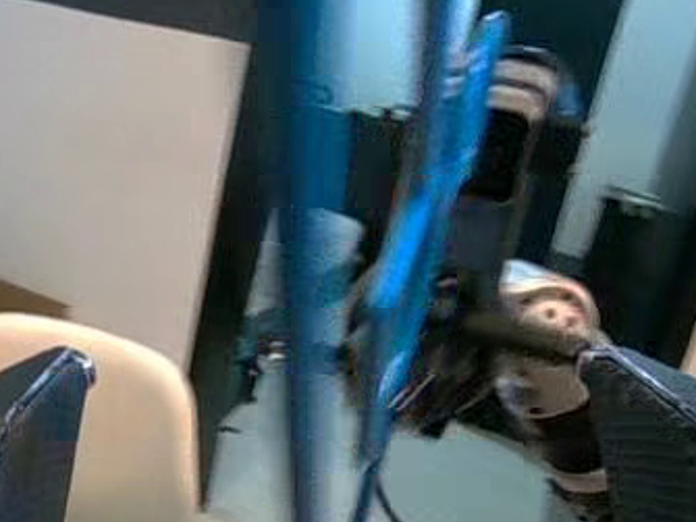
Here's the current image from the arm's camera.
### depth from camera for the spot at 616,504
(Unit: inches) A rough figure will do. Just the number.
4

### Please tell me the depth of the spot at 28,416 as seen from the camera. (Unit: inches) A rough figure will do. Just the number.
3

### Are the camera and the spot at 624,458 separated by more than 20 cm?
no

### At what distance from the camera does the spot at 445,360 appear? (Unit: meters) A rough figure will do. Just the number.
0.31

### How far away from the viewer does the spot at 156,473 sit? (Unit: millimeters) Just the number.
699

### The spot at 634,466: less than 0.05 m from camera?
no

